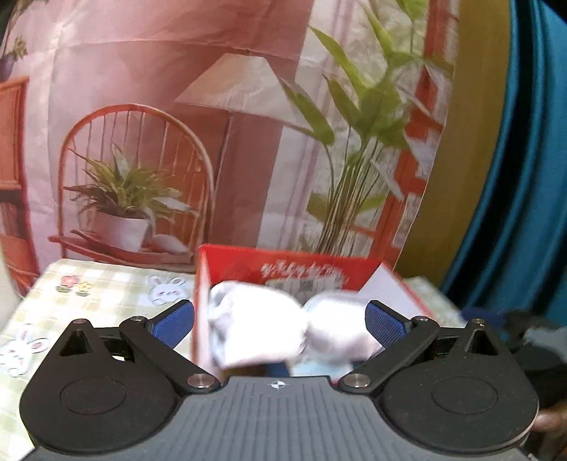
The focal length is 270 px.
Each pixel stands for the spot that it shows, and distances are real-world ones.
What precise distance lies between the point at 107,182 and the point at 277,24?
48.8 centimetres

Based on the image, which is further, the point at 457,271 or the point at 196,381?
the point at 457,271

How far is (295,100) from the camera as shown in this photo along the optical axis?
0.474 metres

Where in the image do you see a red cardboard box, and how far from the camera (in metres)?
(305,266), 0.405 metres

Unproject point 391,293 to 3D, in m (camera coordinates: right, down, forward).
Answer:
(0.181, 0.085, 0.390)

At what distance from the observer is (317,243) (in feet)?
2.052

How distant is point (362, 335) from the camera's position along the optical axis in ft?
1.000

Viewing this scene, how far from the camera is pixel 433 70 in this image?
0.453 metres

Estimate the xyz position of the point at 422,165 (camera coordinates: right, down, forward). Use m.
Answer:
(0.355, -0.181, 0.565)

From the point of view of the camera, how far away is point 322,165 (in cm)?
54.2

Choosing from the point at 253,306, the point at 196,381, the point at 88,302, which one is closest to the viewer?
the point at 196,381

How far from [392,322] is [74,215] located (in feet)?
2.269

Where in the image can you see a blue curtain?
(525,177)

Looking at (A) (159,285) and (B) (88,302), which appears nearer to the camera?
(B) (88,302)

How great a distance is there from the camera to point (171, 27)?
0.366 metres

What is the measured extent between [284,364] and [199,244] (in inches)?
14.87

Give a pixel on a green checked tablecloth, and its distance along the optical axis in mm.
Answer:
(106, 284), 406 mm

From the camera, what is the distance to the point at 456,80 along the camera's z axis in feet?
1.582

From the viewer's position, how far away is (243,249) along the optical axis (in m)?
0.375

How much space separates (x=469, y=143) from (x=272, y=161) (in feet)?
1.848
